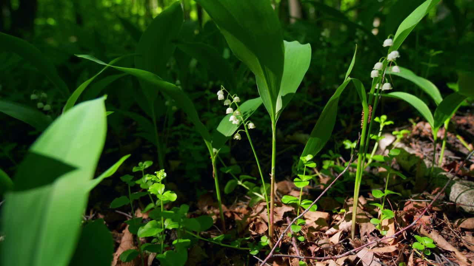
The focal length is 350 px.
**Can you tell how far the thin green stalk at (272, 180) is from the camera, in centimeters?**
32.9 cm

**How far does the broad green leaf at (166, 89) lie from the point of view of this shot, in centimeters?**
31.3 cm

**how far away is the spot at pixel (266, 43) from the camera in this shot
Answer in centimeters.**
29.3 cm

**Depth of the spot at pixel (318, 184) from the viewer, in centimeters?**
43.4 cm

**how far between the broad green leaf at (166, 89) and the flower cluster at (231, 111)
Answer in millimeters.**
65 mm

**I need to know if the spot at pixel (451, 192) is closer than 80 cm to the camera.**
yep

